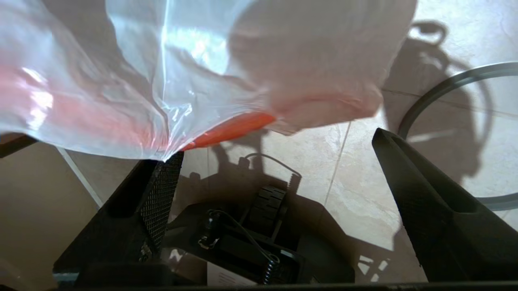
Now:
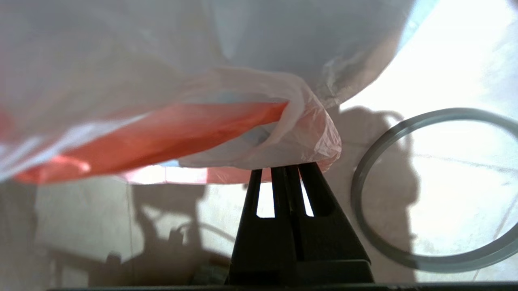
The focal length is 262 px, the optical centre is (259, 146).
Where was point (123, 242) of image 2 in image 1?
[202, 164]
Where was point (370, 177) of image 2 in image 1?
[416, 124]
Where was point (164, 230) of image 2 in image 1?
[235, 157]
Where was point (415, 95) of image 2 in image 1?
[473, 50]
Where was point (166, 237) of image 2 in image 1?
[236, 162]
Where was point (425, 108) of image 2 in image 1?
[481, 63]
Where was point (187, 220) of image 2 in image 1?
[253, 151]
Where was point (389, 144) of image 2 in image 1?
[439, 95]
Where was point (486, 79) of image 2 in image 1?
out of view
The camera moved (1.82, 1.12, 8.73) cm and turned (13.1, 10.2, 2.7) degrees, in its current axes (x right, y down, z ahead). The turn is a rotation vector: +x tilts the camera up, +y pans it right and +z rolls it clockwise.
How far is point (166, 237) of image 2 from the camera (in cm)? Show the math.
Match in image 1: (236, 162)
Lens distortion: small
Corrected for the turn = (236, 162) rotated by (-13.1, -10.2, -2.7) degrees = (188, 228)
Shift in x = 188 − 166 = 22 px
Pixels from centre = 188 − 259 = -71 px
Depth = (focal length × move right − pixels from centre × move ahead) / shift = (262 × 1.82 − (-71) × 8.73) / 22 = (476.84 − (-619.83)) / 22 = 1096.67 / 22 = 49.8 cm
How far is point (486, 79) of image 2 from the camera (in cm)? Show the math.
Match in image 1: out of view, so can't triangulate
Depth ≈ 31.9 cm
